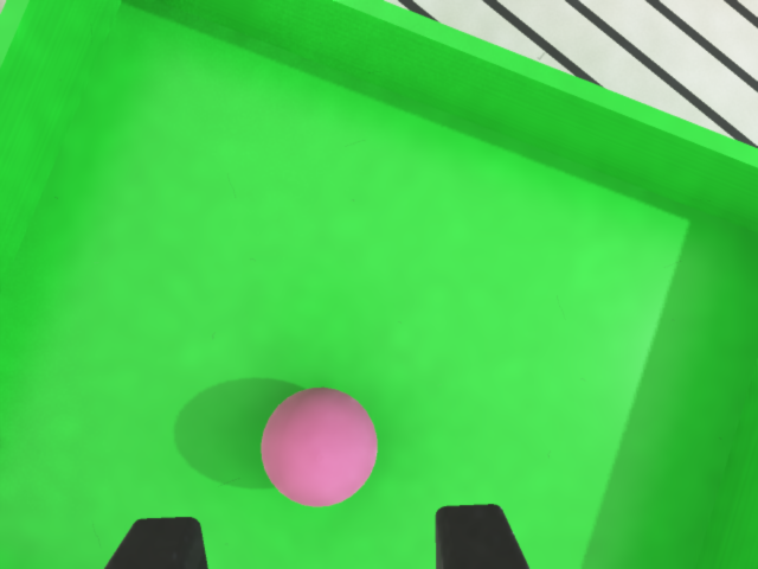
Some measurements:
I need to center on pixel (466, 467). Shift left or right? Right.
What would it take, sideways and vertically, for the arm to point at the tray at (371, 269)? Right by 0.8 cm, up by 0.7 cm.
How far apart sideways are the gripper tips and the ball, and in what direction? Left by 0.5 cm.
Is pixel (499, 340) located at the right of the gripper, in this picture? Yep.
